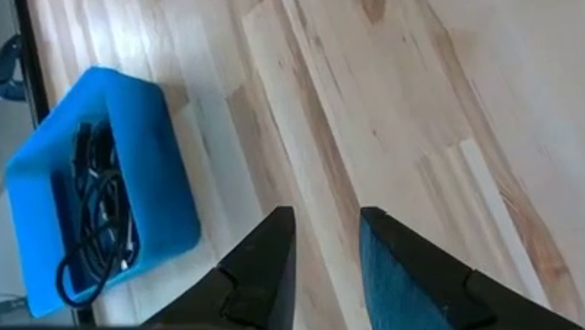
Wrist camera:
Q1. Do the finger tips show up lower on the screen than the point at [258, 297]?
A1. No

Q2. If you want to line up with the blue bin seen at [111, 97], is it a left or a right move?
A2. Left!

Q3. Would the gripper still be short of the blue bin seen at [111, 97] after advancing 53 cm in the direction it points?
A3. No

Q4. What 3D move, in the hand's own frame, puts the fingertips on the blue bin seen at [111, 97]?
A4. 16.0 cm left / 3.8 cm down / 30.7 cm forward

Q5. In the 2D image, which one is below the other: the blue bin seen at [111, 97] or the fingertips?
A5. The fingertips

